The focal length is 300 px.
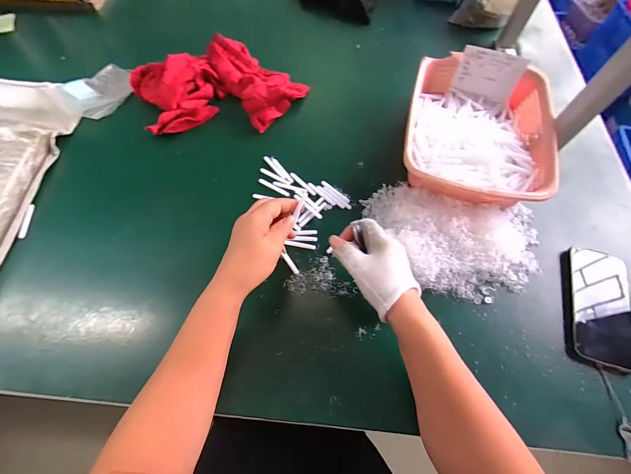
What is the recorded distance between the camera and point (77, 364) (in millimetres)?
379

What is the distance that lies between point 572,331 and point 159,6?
3.887 ft

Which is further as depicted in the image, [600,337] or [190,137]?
[190,137]

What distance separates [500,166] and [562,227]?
6.87 inches

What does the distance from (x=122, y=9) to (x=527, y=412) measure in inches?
46.80

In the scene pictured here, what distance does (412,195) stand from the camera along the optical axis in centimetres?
47.0

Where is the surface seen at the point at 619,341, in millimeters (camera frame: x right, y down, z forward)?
(395, 136, 390)

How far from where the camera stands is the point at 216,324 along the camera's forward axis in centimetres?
31.9

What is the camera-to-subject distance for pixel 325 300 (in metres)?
0.419

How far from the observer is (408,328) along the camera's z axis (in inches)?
12.62

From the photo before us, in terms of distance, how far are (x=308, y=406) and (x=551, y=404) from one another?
29.9cm

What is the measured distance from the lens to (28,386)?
14.34 inches

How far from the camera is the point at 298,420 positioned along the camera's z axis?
355mm

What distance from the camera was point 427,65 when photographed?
534 mm

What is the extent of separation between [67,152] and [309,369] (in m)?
0.555

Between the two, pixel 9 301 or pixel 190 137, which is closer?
pixel 9 301

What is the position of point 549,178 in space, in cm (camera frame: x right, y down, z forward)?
(33.3, -8.3, 42.7)

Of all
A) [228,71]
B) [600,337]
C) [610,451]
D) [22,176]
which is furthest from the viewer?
[228,71]

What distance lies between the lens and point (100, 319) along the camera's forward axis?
0.406 m

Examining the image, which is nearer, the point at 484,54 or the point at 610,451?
the point at 610,451

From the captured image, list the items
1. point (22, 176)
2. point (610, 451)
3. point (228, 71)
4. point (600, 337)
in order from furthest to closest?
1. point (228, 71)
2. point (22, 176)
3. point (600, 337)
4. point (610, 451)

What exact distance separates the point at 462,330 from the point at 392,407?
13.9cm

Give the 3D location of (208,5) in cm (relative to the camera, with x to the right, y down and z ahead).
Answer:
(-31.9, -68.8, 89.4)
